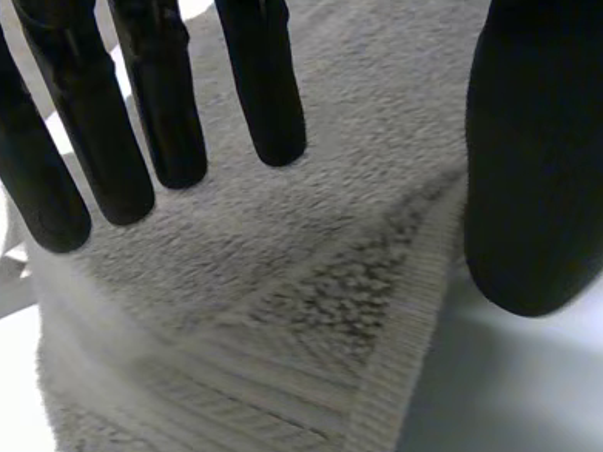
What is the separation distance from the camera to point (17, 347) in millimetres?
287

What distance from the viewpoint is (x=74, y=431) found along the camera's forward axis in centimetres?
20.9

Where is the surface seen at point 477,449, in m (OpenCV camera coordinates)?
(0.039, 0.050, 0.135)

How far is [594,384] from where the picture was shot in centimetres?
13.5

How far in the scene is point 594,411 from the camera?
0.13 meters

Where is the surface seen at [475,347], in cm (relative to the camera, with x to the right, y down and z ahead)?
(4.3, 3.1, 15.4)

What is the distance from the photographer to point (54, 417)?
0.739ft

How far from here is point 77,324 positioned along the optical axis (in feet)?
0.83

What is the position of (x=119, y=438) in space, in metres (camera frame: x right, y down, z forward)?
(-0.060, 0.070, 0.188)

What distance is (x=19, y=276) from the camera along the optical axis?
35.3 centimetres

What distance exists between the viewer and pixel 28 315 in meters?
0.30

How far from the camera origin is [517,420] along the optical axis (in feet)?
0.45
